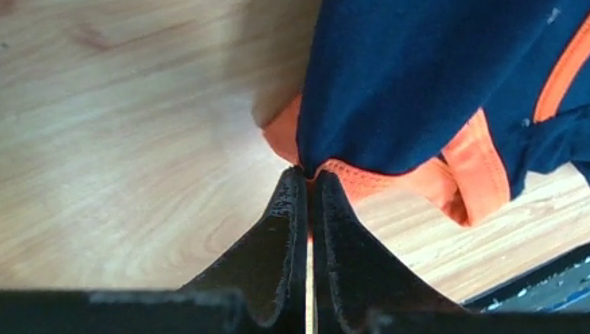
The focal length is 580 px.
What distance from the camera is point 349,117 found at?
15.3cm

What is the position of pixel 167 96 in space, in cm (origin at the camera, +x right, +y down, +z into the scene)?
(-3.2, -1.8, 14.6)

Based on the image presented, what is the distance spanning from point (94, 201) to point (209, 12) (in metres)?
0.065

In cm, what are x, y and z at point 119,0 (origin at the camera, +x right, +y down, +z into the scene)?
(-3.7, -3.5, 12.1)

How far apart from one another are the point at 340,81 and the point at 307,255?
0.055 meters

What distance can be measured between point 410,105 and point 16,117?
97 millimetres

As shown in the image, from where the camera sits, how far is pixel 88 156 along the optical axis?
0.151 metres

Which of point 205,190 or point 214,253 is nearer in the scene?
point 205,190

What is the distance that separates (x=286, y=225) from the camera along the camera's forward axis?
0.347 feet

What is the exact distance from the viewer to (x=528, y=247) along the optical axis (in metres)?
0.341

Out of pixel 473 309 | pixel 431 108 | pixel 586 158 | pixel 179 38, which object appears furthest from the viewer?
pixel 473 309

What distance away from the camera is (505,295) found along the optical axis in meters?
0.399

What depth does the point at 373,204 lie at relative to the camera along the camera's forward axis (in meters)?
0.228

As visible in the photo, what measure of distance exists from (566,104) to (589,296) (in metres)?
0.333

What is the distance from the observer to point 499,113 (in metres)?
0.196

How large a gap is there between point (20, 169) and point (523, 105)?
6.21 inches

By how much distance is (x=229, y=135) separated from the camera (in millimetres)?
166

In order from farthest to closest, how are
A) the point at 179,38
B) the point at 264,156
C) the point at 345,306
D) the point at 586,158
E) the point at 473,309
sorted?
the point at 473,309
the point at 586,158
the point at 264,156
the point at 179,38
the point at 345,306

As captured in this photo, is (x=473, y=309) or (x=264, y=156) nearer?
(x=264, y=156)

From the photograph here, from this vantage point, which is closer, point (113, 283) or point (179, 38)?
point (179, 38)

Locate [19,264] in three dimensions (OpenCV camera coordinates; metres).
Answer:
(-0.078, 0.027, 0.170)

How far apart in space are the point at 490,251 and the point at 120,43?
0.251 metres

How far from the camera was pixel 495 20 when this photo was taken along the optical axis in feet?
0.480
